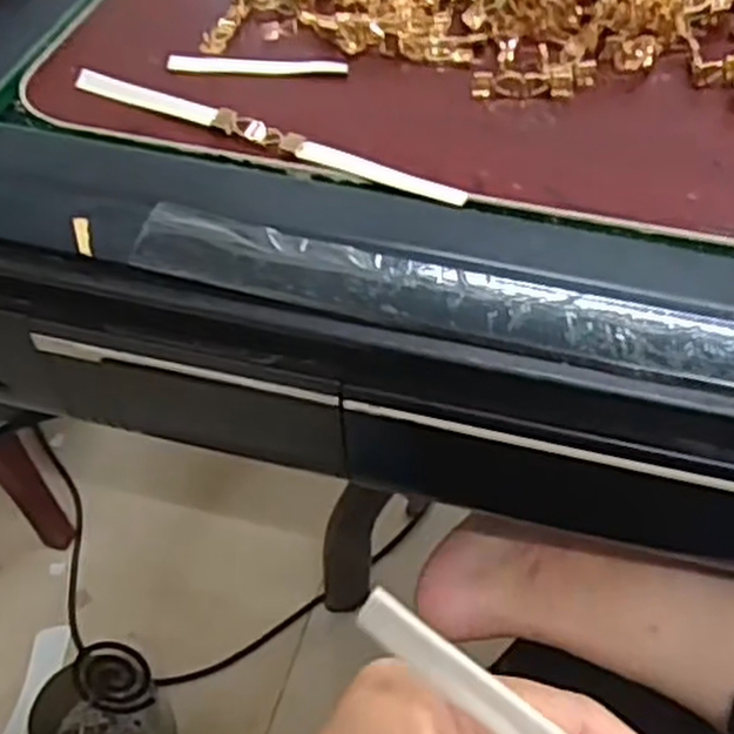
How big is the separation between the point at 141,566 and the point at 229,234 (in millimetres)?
838

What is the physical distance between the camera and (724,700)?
0.45 meters

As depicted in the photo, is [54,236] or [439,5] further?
[439,5]

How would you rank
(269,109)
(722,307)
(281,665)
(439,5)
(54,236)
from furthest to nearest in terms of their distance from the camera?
(281,665)
(439,5)
(269,109)
(54,236)
(722,307)

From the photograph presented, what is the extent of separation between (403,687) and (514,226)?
0.855 ft

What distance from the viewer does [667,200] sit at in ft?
1.34

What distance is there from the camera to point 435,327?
377mm

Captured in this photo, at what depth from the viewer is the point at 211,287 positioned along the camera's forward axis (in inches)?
15.62

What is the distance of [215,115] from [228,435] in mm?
162

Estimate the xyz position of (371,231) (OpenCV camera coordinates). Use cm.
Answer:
(0.2, -6.0, 40.1)

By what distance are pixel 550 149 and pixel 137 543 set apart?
889mm

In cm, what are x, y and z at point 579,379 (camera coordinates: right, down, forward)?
(8.7, 0.5, 36.4)

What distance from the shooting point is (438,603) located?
54.2cm

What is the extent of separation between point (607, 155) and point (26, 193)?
0.904ft

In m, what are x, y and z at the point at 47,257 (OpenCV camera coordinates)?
(-0.147, -0.050, 0.417)

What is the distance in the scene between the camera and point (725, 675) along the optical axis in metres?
0.45

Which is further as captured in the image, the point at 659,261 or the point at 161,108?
the point at 161,108

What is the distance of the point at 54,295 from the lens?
42.6cm

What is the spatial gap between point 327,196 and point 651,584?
0.27 metres

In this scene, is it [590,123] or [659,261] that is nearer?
[659,261]

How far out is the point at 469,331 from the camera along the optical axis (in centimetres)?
37.5

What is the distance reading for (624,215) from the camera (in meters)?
0.41

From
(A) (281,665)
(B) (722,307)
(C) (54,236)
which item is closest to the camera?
(B) (722,307)
